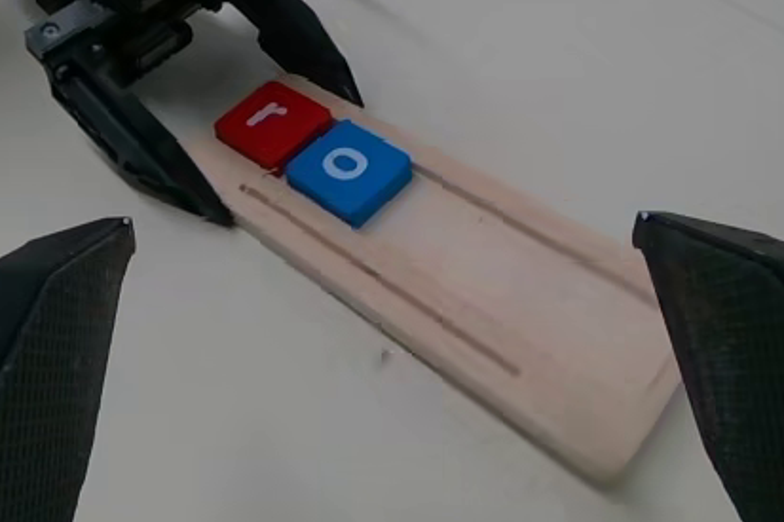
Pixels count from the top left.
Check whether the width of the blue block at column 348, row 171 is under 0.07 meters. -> yes
